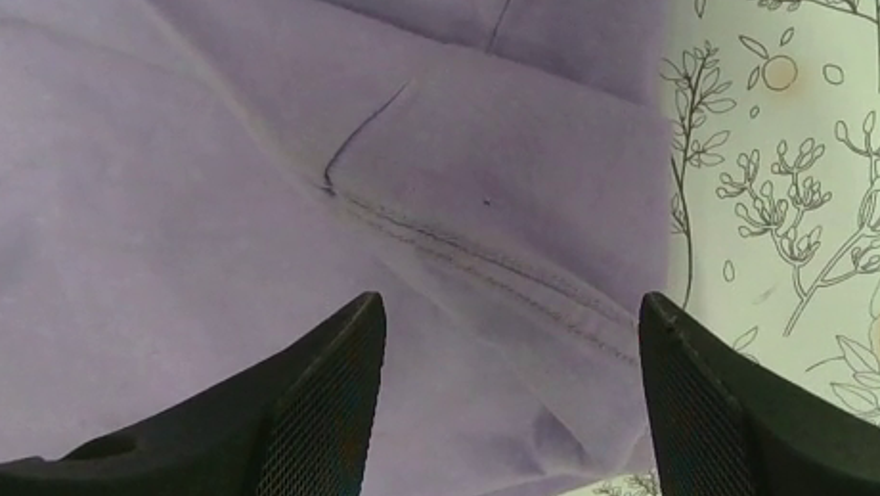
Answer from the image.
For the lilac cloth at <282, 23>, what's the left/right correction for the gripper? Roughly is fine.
6 cm to the left
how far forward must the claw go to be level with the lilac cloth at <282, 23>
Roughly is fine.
7 cm
